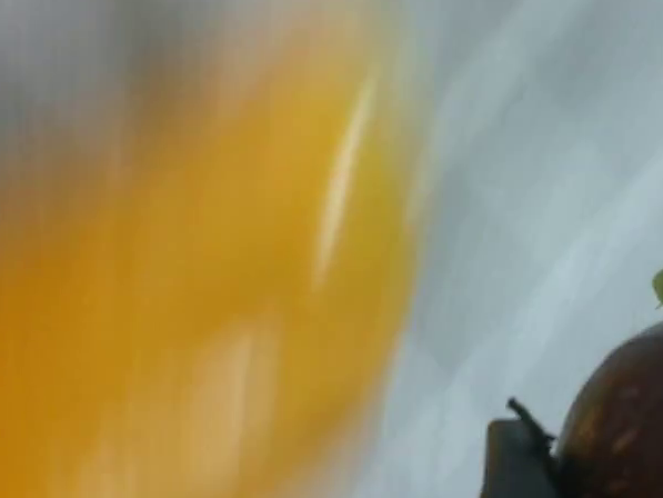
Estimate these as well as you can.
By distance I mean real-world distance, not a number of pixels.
### Work out how far the spot at column 390, row 142 is from the spot at column 648, row 20. Reply in plain English.
About 2.4 inches, straight-line.

### Work out how far the spot at column 459, row 375 is from the spot at column 451, row 444. Reply in plain English.
About 0.6 inches, straight-line.

### Work out how far the spot at column 39, row 182 is from the spot at column 645, row 173. Reply in plain English.
About 5.1 inches, straight-line.

